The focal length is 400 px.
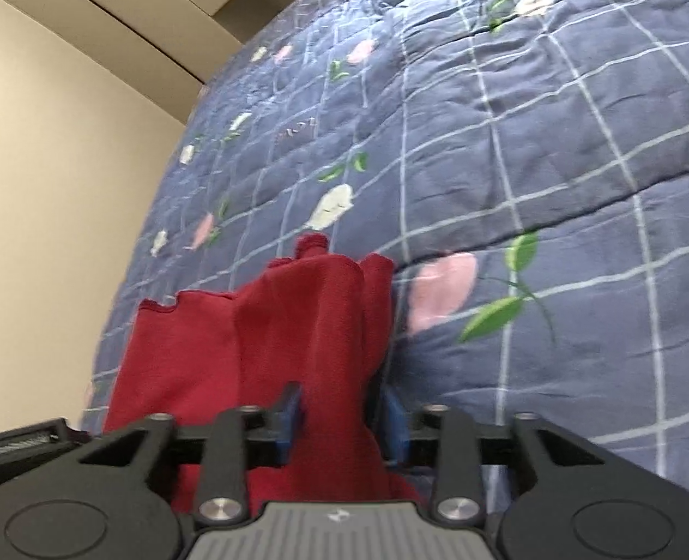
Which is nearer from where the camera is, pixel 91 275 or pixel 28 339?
pixel 28 339

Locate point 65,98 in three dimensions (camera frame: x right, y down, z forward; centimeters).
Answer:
(-115.2, -76.3, 124.5)

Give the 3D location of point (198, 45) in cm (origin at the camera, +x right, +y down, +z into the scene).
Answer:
(-59.9, -97.6, 138.4)

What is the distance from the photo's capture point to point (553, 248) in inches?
7.24

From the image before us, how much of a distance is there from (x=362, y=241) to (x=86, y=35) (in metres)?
1.844

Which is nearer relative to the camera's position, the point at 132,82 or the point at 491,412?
the point at 491,412

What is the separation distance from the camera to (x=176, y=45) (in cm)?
137.6

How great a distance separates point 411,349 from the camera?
0.694ft

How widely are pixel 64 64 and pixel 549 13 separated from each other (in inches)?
73.24

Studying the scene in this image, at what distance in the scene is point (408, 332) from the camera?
0.218 meters

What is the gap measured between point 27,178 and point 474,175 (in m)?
1.516

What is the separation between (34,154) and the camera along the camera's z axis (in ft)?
3.654

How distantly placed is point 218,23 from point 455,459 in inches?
67.05

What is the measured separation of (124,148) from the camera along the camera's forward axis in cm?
144.9

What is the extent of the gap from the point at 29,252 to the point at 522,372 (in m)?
1.457

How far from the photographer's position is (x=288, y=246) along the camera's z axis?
36.0 cm

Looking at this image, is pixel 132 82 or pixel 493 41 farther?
pixel 132 82

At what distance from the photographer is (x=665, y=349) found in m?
0.127

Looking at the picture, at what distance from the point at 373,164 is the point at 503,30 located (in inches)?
6.58

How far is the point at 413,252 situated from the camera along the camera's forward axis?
0.803 ft

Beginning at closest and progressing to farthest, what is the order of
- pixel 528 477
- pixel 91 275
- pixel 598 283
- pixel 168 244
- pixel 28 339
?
pixel 528 477
pixel 598 283
pixel 168 244
pixel 28 339
pixel 91 275

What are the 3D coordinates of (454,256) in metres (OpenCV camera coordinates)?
(0.063, -0.014, 0.225)

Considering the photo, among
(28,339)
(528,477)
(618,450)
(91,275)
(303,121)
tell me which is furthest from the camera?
(91,275)
